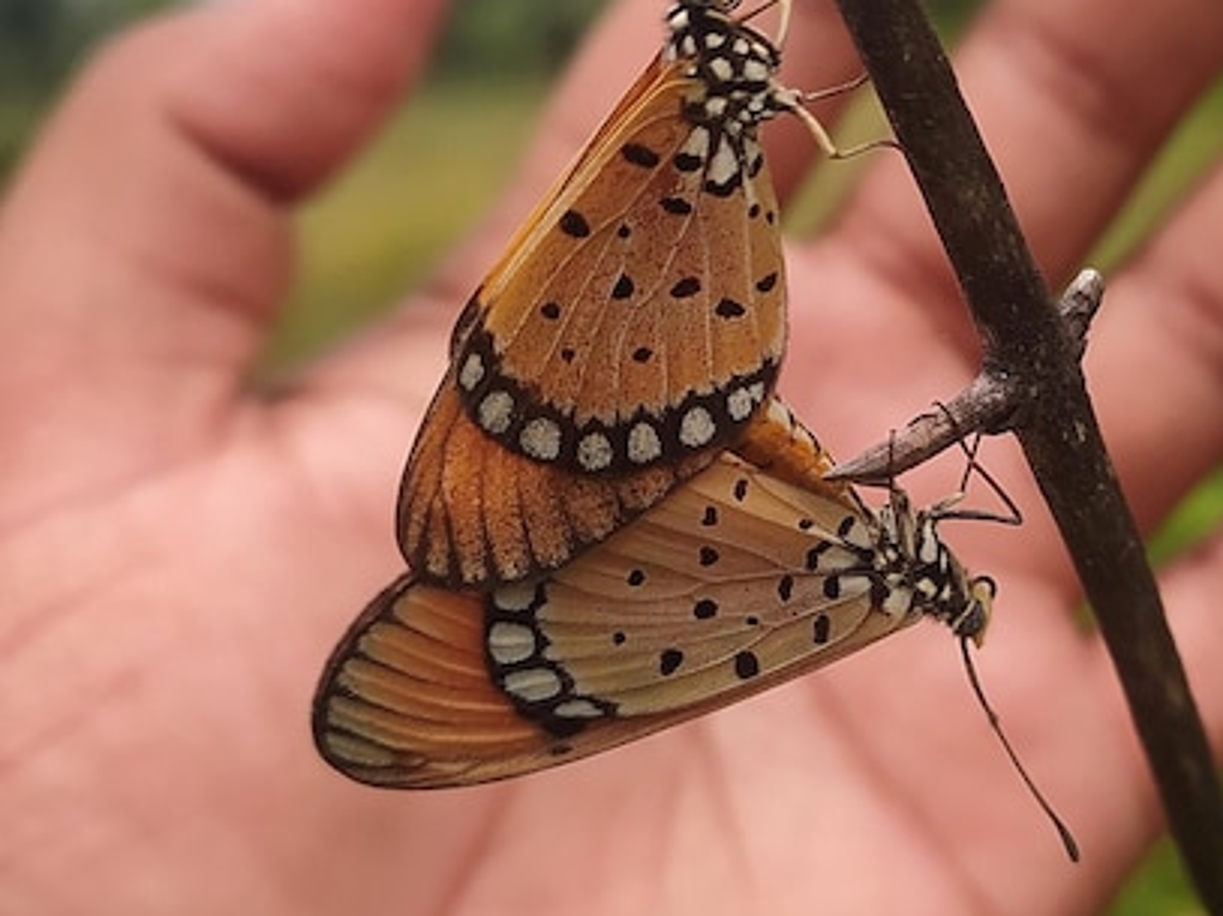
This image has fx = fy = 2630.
From where this photo was taken, how far away is the butterfly @ [638, 623]?
Options: 188 mm | 86 mm | 407 mm | 883 mm

188 mm

Measure the straight-line distance from the spot at pixel [851, 548] to the butterfly @ [638, 623].
Options: 55 mm | 16 mm | 30 mm

16 mm

Compute the norm of the vector from the spot at pixel [437, 461] to the mating butterfly pair @ [626, 458]. Give it in millimetres. No need to be exact.

13 mm

Which is nearer to the camera, would you say: the mating butterfly pair or the spot at pixel [286, 581]?
Options: the spot at pixel [286, 581] | the mating butterfly pair

the mating butterfly pair

depth of the spot at pixel [851, 548]
Options: 187 mm | 401 mm

187 mm

What's the range from the camera to the spot at pixel [593, 196]?
Options: 175 mm | 305 mm | 533 mm | 100 mm

175 mm

Camera distance of the spot at pixel [437, 461]?
Options: 375 mm | 174 mm | 80 mm

174 mm

I'd like to know the distance between the spot at pixel [286, 581] and the spot at pixel [593, 196].
Options: 53 mm | 117 mm | 78 mm | 35 mm

117 mm

